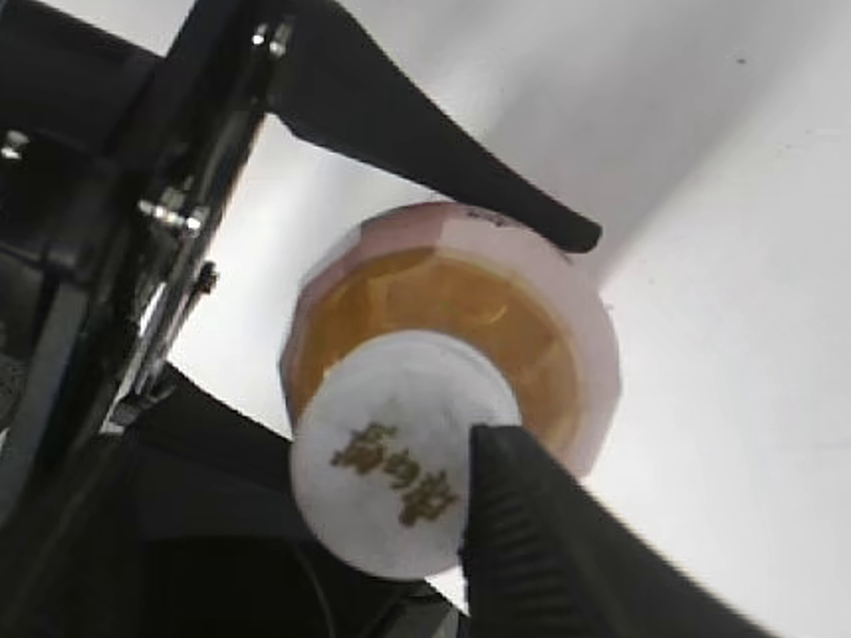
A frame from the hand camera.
I'm aiming for the bottle: left or right from here? Answer: right
How far should I advance the hand so its fingertips are level with the bottle? Answer: 0.011 m
image from the wrist: is it up or down to get on the bottle Answer: up
